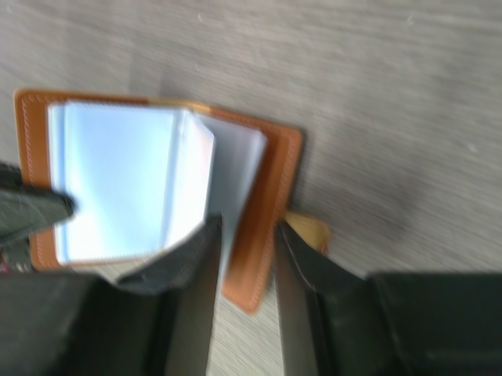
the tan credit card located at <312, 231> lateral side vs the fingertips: right
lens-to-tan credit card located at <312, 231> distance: 6 in
